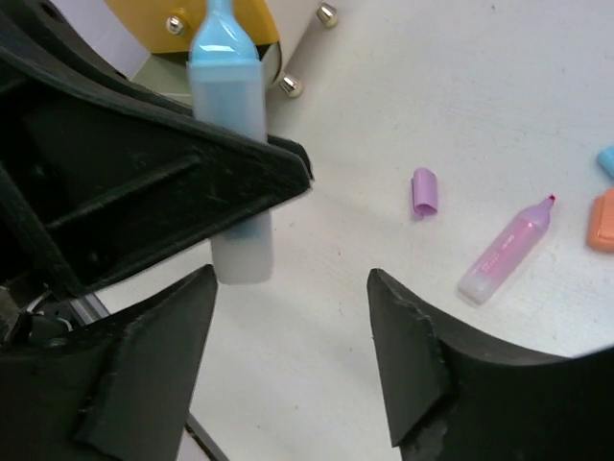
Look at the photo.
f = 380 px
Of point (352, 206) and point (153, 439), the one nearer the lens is point (153, 439).
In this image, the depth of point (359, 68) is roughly 45.8 cm.
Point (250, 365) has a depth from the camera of 34.5 cm.
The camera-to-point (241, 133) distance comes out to 12.6 cm.
